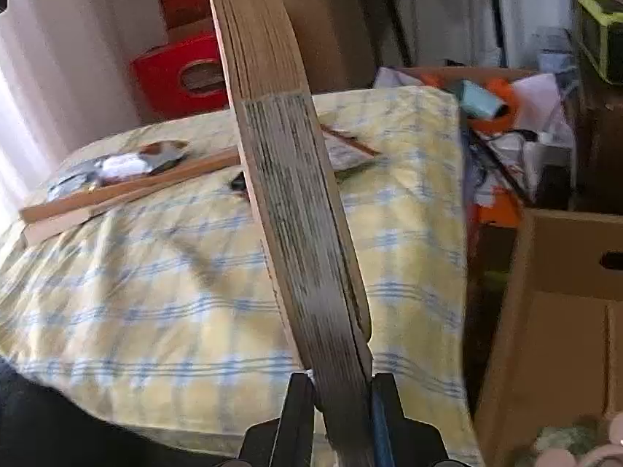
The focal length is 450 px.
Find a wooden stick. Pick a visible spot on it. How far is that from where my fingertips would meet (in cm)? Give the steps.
Where the fingertips would meet: at (343, 392), depth: about 12.9 cm
Wooden stick: at (291, 188), depth: about 11.8 cm
Ahead = object depth - fingertip depth = 11.8 - 12.9 = -1.1 cm
Right of the fingertips: about -1.4 cm
Down from the fingertips: about -5.8 cm
Total distance = sqrt(ahead^2 + right^2 + down^2) = sqrt((-1.1)^2 + (-1.4)^2 + (-5.8)^2) = 6.1 cm
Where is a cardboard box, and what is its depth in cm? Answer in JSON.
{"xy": [328, 20], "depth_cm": 76.5}
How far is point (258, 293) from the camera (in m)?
0.275
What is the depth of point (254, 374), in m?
0.224
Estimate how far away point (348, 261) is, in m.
0.124
